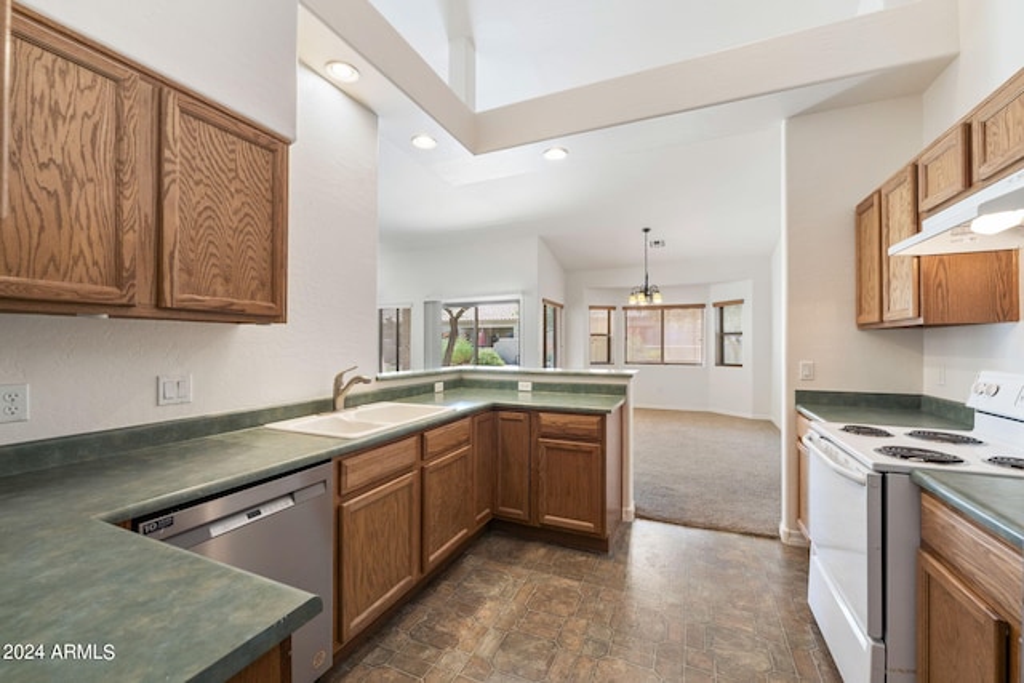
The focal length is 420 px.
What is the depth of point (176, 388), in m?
1.634
